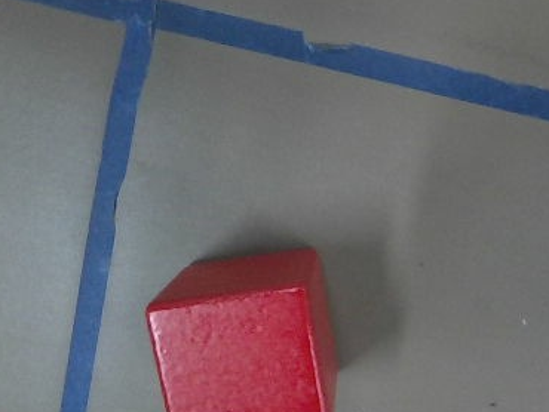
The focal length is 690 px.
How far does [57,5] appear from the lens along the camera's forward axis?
0.239m

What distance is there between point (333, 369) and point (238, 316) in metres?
0.050

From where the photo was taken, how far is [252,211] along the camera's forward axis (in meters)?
0.243

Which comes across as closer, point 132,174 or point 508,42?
point 508,42

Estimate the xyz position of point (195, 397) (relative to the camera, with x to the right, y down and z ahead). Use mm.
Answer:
(-24, 57, 206)

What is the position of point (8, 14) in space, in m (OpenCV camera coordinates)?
(-0.090, -0.065, 0.241)

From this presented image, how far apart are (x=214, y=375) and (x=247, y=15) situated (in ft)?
0.383

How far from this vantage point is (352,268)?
24.2 cm

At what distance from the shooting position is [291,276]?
211 mm

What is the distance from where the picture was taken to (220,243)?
0.807 ft

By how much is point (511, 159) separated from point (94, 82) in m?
0.144

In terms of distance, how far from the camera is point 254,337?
20.0 centimetres

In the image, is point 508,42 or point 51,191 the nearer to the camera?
point 508,42

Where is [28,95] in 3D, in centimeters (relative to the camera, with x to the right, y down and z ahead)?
(-8.4, -3.8, 24.5)

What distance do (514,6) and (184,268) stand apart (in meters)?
0.140

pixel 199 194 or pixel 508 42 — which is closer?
pixel 508 42

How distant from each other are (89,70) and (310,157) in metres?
0.081

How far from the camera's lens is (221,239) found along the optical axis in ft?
0.806

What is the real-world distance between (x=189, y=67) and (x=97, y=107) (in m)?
0.035

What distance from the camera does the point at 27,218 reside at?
25.3cm

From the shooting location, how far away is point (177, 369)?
20.5 centimetres
